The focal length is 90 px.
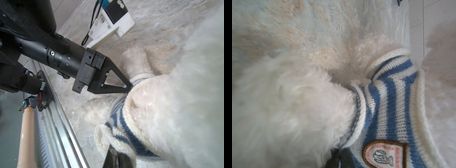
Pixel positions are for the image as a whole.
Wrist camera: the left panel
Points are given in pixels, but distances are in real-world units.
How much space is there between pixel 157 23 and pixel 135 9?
0.363 ft

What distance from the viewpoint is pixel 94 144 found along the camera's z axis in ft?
0.72

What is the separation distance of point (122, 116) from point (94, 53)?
0.09 metres

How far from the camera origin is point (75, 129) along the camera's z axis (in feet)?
0.86

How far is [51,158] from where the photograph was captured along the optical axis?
25.8 centimetres

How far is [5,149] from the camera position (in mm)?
375

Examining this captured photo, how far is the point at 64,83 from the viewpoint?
1.180ft

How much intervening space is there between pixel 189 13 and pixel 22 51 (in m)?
0.35

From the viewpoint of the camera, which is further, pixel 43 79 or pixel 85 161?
pixel 43 79

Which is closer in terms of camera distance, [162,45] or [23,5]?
[23,5]

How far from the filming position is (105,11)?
15.2cm

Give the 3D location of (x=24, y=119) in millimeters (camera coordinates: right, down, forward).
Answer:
(-301, 115, 329)

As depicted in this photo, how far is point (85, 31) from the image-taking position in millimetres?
425

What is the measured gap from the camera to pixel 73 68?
0.16m

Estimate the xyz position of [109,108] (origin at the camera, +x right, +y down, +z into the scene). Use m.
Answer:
(-0.007, 0.058, 0.236)

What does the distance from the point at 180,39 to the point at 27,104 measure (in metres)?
0.53

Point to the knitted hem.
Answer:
(130,122)

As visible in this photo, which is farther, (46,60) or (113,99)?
(113,99)
